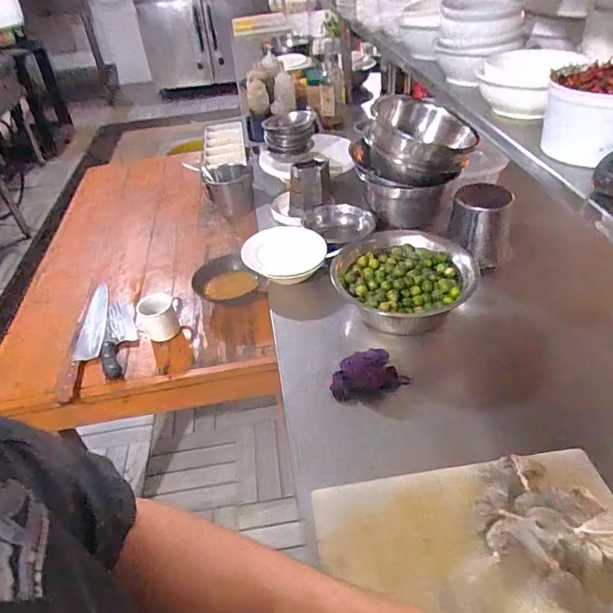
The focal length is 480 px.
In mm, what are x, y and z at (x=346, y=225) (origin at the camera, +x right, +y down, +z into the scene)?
(104, -208, 1241)

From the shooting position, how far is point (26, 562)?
8.99 inches

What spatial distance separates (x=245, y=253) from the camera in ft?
3.609

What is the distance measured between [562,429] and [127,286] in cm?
105.6

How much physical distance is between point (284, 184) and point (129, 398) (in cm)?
75.4

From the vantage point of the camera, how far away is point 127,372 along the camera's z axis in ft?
3.377

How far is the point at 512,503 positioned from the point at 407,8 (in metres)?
1.292

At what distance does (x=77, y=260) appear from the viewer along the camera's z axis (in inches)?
57.03

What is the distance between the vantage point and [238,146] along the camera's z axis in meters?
1.632

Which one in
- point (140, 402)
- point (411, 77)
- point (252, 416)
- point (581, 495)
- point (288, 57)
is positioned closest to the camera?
point (581, 495)

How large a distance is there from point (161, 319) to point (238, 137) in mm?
828

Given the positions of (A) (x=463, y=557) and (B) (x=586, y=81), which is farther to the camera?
(B) (x=586, y=81)

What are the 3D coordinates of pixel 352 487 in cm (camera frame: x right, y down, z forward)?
(6.5, 25.7, 68.3)

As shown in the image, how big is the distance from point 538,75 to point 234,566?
105.0cm

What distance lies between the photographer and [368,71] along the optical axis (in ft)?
6.766

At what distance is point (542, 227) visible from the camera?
1.018 metres

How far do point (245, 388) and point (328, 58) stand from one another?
4.425 feet

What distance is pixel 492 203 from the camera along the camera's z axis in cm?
106.5

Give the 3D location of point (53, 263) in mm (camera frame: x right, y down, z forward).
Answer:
(-751, -129, 1426)

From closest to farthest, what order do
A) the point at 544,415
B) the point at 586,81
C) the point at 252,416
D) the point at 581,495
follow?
the point at 581,495, the point at 586,81, the point at 544,415, the point at 252,416

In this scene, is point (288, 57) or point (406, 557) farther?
point (288, 57)

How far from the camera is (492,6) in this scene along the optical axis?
3.269 feet

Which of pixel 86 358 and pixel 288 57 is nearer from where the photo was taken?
pixel 86 358
